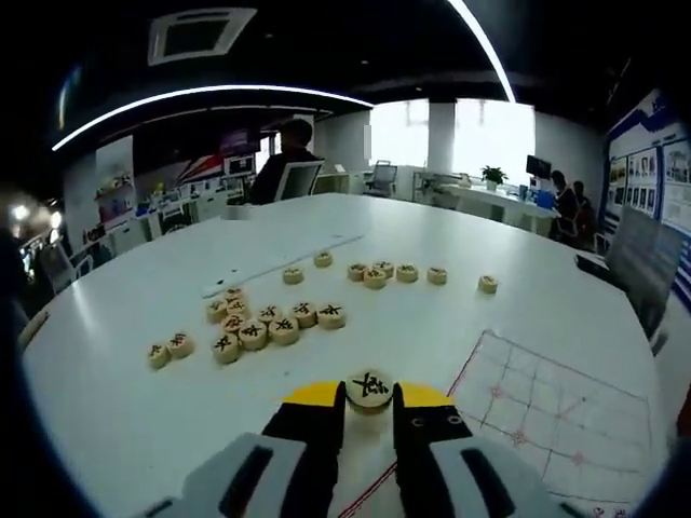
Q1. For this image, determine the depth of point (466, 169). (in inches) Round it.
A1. 150 in

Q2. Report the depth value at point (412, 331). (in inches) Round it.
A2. 8 in

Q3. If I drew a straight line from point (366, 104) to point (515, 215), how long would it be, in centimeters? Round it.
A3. 421 cm

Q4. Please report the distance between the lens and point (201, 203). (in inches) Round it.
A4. 83 in

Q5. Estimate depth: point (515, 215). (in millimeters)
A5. 2930 mm

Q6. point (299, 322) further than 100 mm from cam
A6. yes

